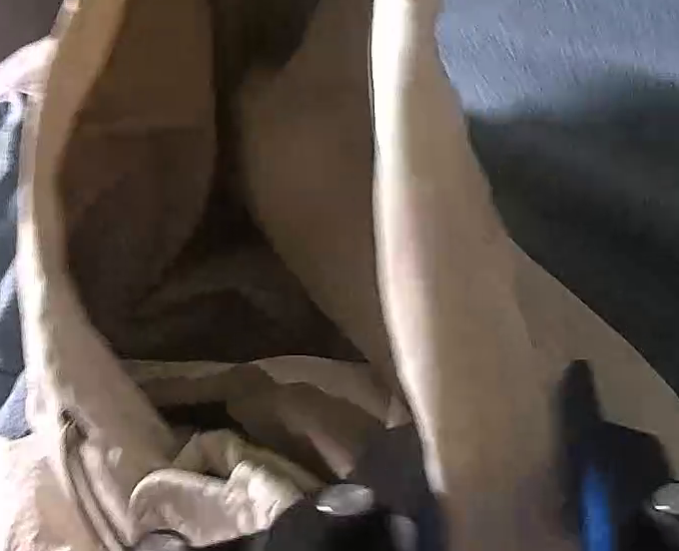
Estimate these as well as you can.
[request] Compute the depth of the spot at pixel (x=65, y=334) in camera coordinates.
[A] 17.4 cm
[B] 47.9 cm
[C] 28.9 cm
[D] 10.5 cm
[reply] A
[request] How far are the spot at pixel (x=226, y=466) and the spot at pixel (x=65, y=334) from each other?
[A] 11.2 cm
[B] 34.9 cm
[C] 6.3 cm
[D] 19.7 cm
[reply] C
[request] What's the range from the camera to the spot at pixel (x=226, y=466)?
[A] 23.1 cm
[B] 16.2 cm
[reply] B
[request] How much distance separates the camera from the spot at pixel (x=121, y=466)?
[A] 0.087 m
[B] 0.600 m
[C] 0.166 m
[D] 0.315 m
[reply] C
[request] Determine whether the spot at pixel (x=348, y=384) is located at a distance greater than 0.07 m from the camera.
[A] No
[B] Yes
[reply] B
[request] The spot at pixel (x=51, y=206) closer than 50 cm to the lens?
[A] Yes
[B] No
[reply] A
